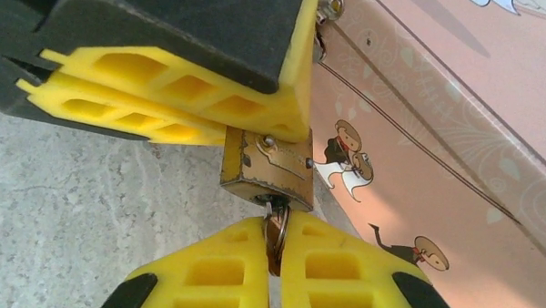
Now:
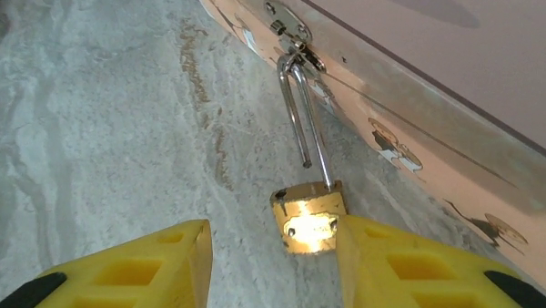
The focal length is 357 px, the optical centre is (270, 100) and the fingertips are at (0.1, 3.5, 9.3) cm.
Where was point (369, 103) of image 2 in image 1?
[354, 101]
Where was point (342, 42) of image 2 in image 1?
[378, 22]
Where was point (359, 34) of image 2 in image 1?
[399, 20]
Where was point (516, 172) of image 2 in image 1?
[502, 174]
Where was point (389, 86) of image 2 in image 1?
[408, 74]
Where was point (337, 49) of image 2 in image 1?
[367, 29]
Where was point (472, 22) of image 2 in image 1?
[486, 53]
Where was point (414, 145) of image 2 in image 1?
[380, 153]
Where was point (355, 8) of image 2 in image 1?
[396, 3]
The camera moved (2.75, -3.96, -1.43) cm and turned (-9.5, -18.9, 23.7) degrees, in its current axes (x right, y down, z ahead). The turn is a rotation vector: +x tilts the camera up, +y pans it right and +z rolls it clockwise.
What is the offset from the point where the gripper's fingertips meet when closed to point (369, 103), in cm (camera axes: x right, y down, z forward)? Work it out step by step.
In image 1: (354, 101)
Lens distortion: small
Corrected for the turn = (354, 101) rotated by (9.5, 18.9, -23.7) degrees = (473, -29)
Shift in y = -29 − 103 = -132 px
Pixels from centre = -29 − 100 = -129 px
Depth = (focal length × move down − pixels from centre × move ahead) / shift = (357 × (-3.96) − (-129) × (-1.43)) / (-132) = (-1413.72 − 184.47) / (-132) = -1598.19 / (-132) = 12.1 cm
Right of the camera = (x − centre x) × depth / focal length = (369 − 270) × 12.1 / 357 = 3.4 cm
Down from the camera = (y − centre y) × depth / focal length = (103 − 100) × 12.1 / 357 = 0.1 cm
Offset = (right, down, depth) − fingertips = (3.4, 0.1, 12.1) − (0.1, 3.5, 9.3) = (3.3, -3.4, 2.8) cm
Would closing now pinch that exact spot? no
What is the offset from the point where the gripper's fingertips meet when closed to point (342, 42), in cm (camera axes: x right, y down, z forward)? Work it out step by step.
In image 1: (378, 22)
Lens distortion: small
Corrected for the turn = (378, 22) rotated by (9.5, 18.9, -23.7) degrees = (468, -135)
Shift in y = -135 − 42 = -177 px
Pixels from centre = -135 − 100 = -235 px
Depth = (focal length × move down − pixels from centre × move ahead) / shift = (357 × (-3.96) − (-235) × (-1.43)) / (-177) = (-1413.72 − 336.05) / (-177) = -1749.77 / (-177) = 9.9 cm
Right of the camera = (x − centre x) × depth / focal length = (342 − 270) × 9.9 / 357 = 2.0 cm
Down from the camera = (y − centre y) × depth / focal length = (42 − 100) × 9.9 / 357 = -1.6 cm
Offset = (right, down, depth) − fingertips = (2.0, -1.6, 9.9) − (0.1, 3.5, 9.3) = (1.9, -5.1, 0.6) cm
Would closing now pinch that exact spot? no
